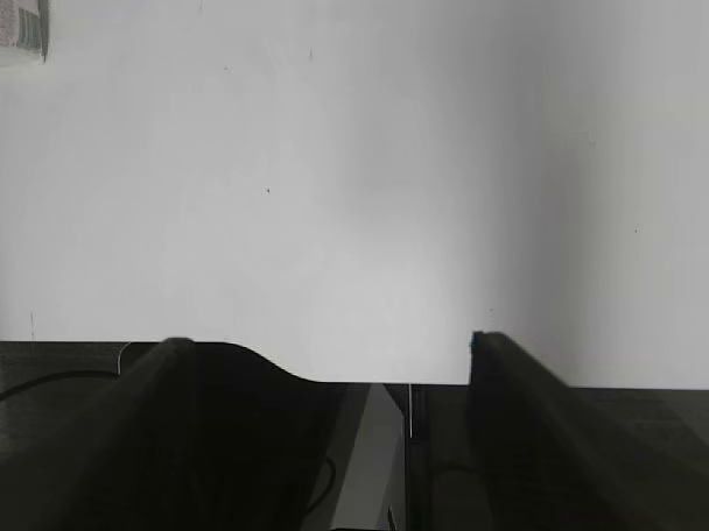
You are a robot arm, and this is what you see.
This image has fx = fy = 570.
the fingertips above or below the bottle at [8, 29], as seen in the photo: below
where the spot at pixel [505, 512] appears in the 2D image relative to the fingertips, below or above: below
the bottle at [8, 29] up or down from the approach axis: up
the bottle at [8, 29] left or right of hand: left
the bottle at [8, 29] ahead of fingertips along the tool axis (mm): 235
